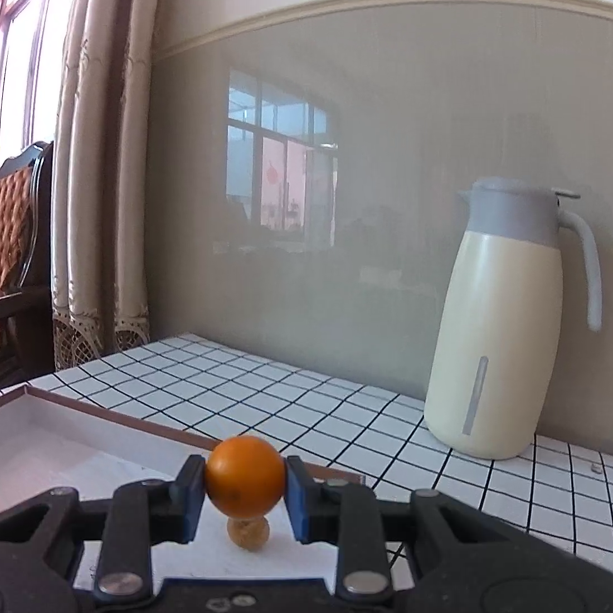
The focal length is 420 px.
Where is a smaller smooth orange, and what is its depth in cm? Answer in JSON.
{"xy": [245, 476], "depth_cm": 13.0}
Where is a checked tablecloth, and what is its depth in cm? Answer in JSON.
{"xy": [311, 400], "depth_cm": 48.4}
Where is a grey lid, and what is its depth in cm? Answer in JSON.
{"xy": [513, 213], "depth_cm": 29.7}
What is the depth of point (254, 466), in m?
0.13
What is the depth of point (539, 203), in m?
0.28
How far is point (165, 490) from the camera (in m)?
0.10
